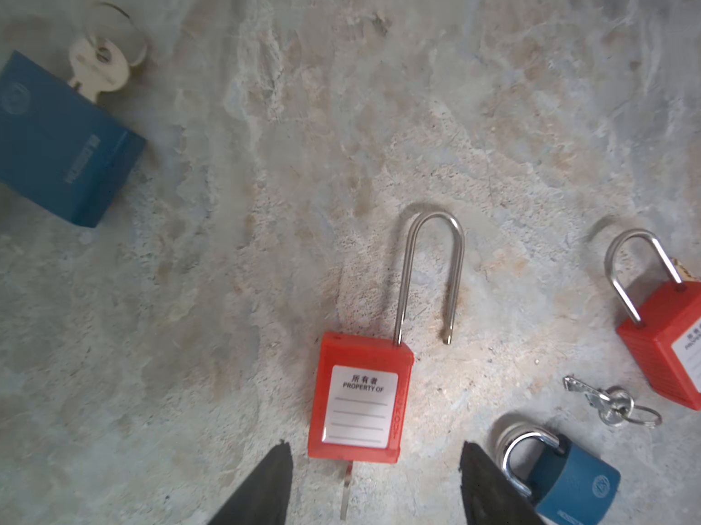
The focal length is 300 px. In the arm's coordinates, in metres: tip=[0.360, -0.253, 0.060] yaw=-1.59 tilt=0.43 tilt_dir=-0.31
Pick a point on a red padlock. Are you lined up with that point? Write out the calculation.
Red padlock: at (360, 396)
Spot straight below the gripper: (362, 412)
Offset right in the image ≈ -0.001 m
Offset up in the image ≈ 0.007 m
Image right, in the arm's axes = (cos(yaw), sin(yaw)) = (cos(-1.59), sin(-1.59)) = (-0.019, -1.000)
Image up, in the arm's axes = (-sin(yaw), cos(yaw)) = (1.000, -0.019)
Move = offset right * image right + offset up * image up = -0.001 * (-0.019, -1.000) + 0.007 * (1.000, -0.019) = (0.007, 0.001) m
New position = tip + move = (0.360, -0.253) + (0.007, 0.001) = (0.367, -0.252) m
Distance to move = sqrt(0.007^2 + 0.001^2) = 0.007 m
Lined up (within 0.02 m)? 0.007 < 0.02, so yes
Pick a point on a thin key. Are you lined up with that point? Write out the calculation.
Thin key: at (345, 491)
Spot straight below the gripper: (362, 412)
Offset right in the image ≈ -0.006 m
Offset up in the image ≈ -0.045 m
Image right, in the arm's axes = (cos(yaw), sin(yaw)) = (cos(-1.59), sin(-1.59)) = (-0.019, -1.000)
Image up, in the arm's axes = (-sin(yaw), cos(yaw)) = (1.000, -0.019)
Move = offset right * image right + offset up * image up = -0.006 * (-0.019, -1.000) + (-0.045) * (1.000, -0.019) = (-0.045, 0.007) m
New position = tip + move = (0.360, -0.253) + (-0.045, 0.007) = (0.315, -0.246) m
Distance to move = sqrt((-0.045)^2 + 0.007^2) = 0.046 m
Lined up (within 0.02 m)? 0.046 >= 0.02, so no
